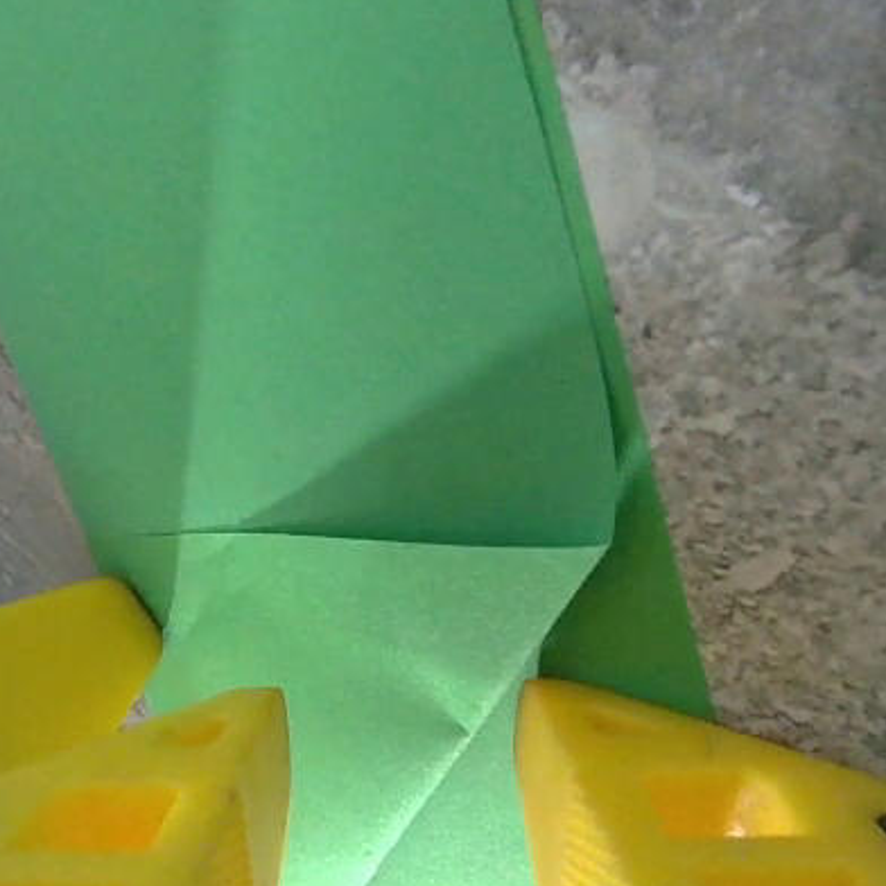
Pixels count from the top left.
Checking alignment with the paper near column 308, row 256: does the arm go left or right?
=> left
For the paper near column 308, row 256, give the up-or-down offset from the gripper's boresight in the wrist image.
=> 4.6 centimetres up
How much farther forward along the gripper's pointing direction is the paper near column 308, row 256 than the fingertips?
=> 1.9 centimetres
